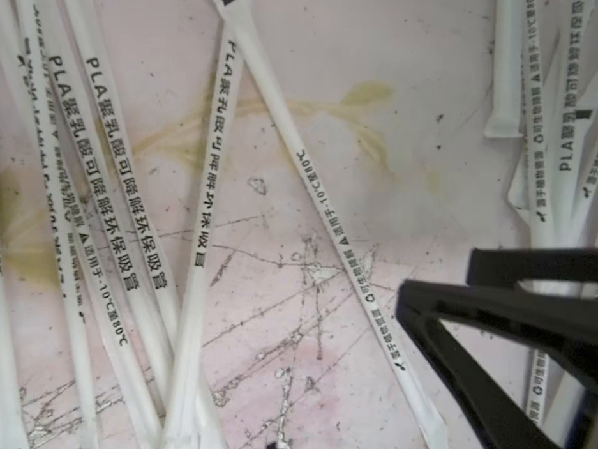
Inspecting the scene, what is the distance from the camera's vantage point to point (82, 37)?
0.510 ft

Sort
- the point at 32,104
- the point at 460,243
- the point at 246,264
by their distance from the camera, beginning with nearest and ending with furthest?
1. the point at 32,104
2. the point at 246,264
3. the point at 460,243

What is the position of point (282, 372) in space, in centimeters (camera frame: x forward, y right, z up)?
(20.1, -0.9, -6.4)

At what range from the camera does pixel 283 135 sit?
0.201 metres

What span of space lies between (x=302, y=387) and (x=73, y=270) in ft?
0.384

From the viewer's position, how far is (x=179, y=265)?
0.176m

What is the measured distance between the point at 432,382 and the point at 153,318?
149mm

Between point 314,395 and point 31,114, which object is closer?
point 31,114

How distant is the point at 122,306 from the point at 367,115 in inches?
5.58

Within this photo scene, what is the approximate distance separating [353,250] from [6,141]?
0.523ft

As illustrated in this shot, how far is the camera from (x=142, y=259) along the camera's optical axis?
6.61 inches

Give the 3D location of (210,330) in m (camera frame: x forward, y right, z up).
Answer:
(0.184, -0.039, -0.044)

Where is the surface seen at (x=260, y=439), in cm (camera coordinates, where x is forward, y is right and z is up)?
(19.6, -1.8, -9.2)

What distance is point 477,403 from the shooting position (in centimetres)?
16.6

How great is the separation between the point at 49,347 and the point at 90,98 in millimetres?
95

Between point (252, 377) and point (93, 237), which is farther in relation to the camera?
point (252, 377)

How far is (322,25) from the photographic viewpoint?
0.210m

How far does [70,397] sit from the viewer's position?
0.505ft

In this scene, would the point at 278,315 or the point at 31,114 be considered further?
the point at 278,315

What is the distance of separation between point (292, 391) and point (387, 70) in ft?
0.492

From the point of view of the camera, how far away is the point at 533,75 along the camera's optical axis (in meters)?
0.274

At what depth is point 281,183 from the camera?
20.1 cm

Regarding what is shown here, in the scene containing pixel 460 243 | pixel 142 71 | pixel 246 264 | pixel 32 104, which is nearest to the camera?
pixel 32 104
